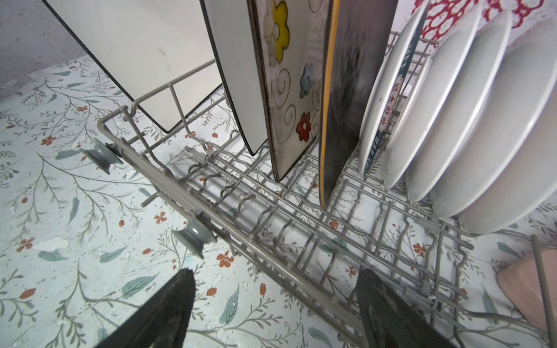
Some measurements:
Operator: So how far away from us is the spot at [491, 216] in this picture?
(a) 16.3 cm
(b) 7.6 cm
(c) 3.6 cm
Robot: (a)
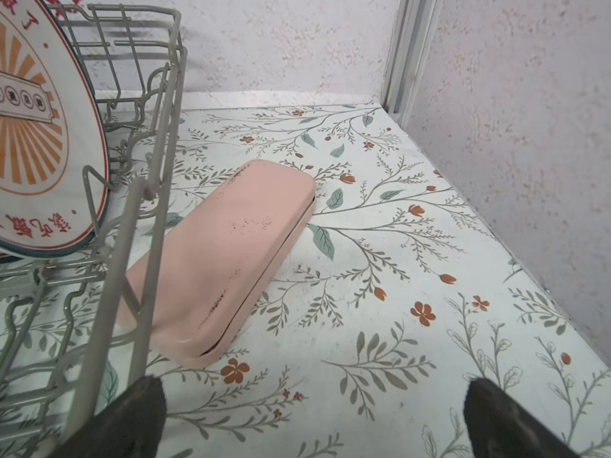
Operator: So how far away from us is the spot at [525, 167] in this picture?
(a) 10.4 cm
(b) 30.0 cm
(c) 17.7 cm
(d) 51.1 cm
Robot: (b)
